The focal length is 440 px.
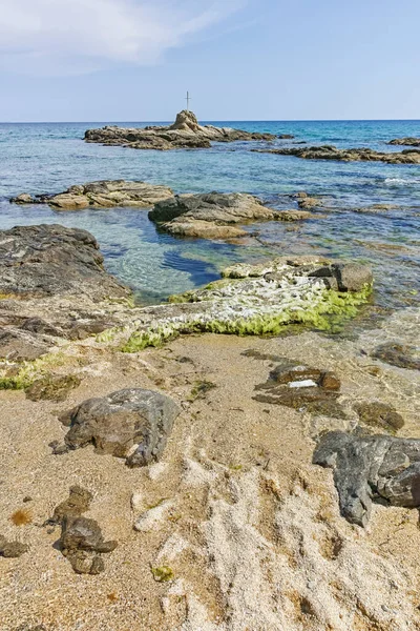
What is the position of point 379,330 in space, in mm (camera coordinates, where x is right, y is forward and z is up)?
(3840, 10008, -345)

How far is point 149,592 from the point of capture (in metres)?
3.87

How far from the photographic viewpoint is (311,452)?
5719 millimetres

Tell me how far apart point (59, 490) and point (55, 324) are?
5167 millimetres

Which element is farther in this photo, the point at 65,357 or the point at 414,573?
the point at 65,357

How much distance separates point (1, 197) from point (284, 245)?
21180 millimetres

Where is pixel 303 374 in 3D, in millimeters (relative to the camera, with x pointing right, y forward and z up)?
(1621, 7625, -1023)

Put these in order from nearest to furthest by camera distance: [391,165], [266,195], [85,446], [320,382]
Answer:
[85,446], [320,382], [266,195], [391,165]

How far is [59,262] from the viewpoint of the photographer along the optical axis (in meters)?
13.1

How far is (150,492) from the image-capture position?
503 cm

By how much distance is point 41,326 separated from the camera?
9273 mm

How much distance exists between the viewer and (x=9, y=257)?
12.9m

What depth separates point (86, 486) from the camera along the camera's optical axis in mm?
5113

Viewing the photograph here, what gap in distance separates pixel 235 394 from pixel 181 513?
8.79 feet

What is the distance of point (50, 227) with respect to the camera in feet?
49.8

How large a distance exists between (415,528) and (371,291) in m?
8.78

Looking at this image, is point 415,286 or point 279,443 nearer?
point 279,443

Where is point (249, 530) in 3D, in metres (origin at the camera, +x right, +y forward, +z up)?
(0.40, 4.49, -2.18)

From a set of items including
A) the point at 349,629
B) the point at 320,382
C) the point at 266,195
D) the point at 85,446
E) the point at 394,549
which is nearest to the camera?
the point at 349,629

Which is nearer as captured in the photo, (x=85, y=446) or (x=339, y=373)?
(x=85, y=446)

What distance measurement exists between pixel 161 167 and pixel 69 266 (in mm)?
36104

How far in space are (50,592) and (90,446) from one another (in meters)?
2.08

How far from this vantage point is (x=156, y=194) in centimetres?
2841
